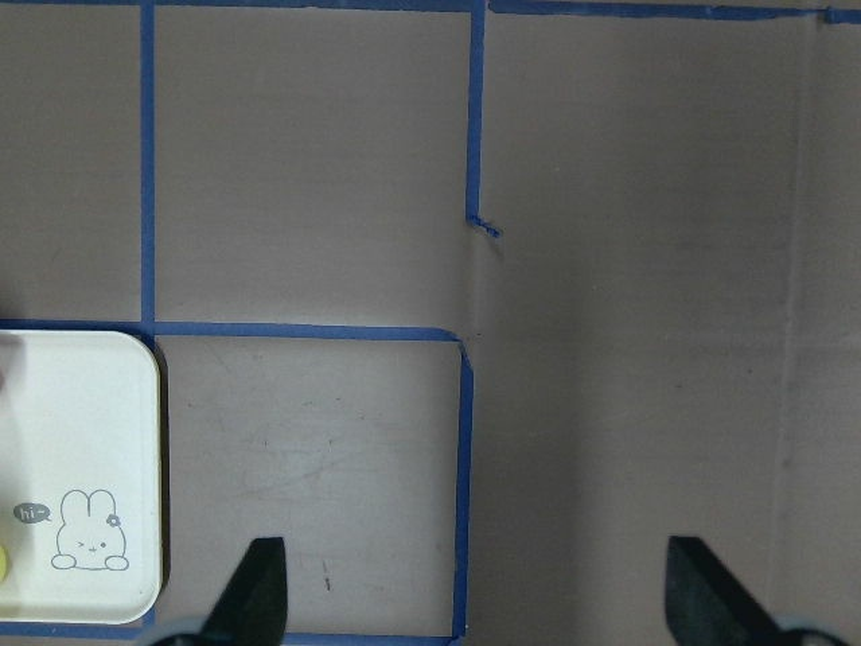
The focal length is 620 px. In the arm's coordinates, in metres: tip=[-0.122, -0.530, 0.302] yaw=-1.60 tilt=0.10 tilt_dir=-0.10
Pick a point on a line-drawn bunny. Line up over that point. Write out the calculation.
Line-drawn bunny: at (90, 529)
Going straight down, the gripper lands at: (451, 395)
Error right in the picture ~ -0.278 m
Error up in the picture ~ -0.097 m
Picture right, in the arm's axes = (cos(yaw), sin(yaw)) = (cos(-1.60), sin(-1.60)) = (-0.029, -1.000)
Picture up, in the arm's axes = (-sin(yaw), cos(yaw)) = (1.000, -0.029)
Move = error right * picture right + error up * picture up = -0.278 * (-0.029, -1.000) + (-0.097) * (1.000, -0.029) = (-0.089, 0.281) m
Target = tip + move = (-0.122, -0.530) + (-0.089, 0.281) = (-0.211, -0.249) m
Distance to move = sqrt((-0.089)**2 + 0.281**2) = 0.295 m
Lined up to begin with (within 0.02 m)? 0.295 >= 0.02, so no
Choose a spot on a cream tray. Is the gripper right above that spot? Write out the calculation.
Cream tray: at (96, 403)
Going straight down, the gripper lands at: (451, 395)
Error right in the picture ~ -0.268 m
Error up in the picture ~ 0.000 m
Picture right, in the arm's axes = (cos(yaw), sin(yaw)) = (cos(-1.60), sin(-1.60)) = (-0.029, -1.000)
Picture up, in the arm's axes = (-sin(yaw), cos(yaw)) = (1.000, -0.029)
Move = error right * picture right + error up * picture up = -0.268 * (-0.029, -1.000) + 0.000 * (1.000, -0.029) = (0.008, 0.268) m
Target = tip + move = (-0.122, -0.530) + (0.008, 0.268) = (-0.114, -0.262) m
Distance to move = sqrt(0.008**2 + 0.268**2) = 0.268 m
Lined up (within 0.02 m)? 0.268 >= 0.02, so no
